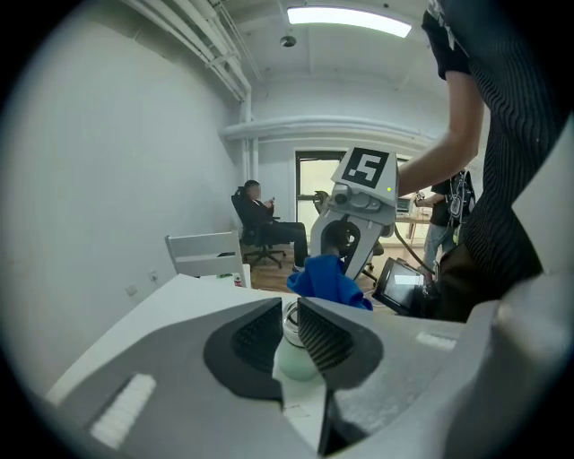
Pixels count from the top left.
line length the small pale drink container at (295,350) to point (266,296) (feet)	0.5
depth reading for the small pale drink container at (295,350) (feet)	0.7
farthest of point (337,236) and point (291,190)	point (291,190)
point (227,163) distance from lens (feet)	6.7
point (266,296) distance from viewpoint (feet)	1.1
